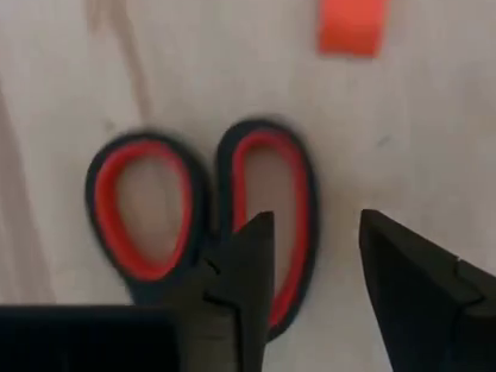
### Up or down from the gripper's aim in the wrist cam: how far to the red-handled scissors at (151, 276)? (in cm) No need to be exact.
2 centimetres down.

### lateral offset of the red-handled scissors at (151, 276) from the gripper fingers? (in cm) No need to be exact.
5 centimetres left.

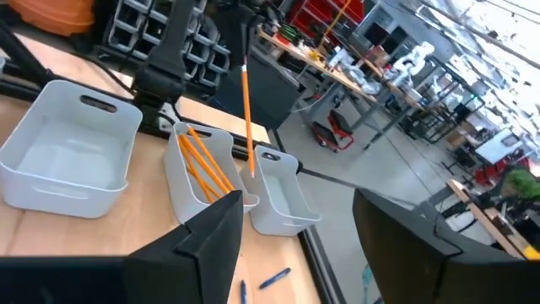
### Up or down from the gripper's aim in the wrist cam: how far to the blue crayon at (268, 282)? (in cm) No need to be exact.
34 centimetres down.

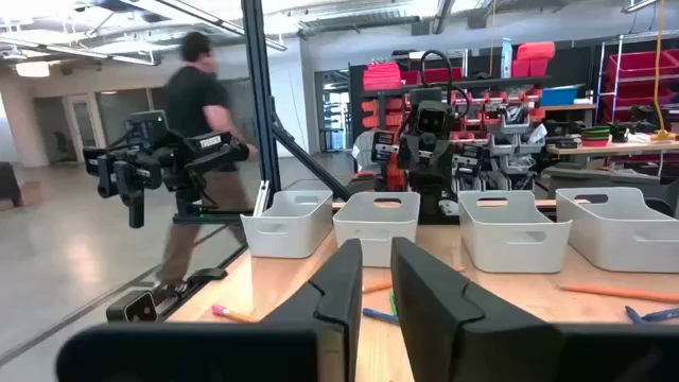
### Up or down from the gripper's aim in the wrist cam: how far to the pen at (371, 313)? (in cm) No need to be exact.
24 centimetres down.

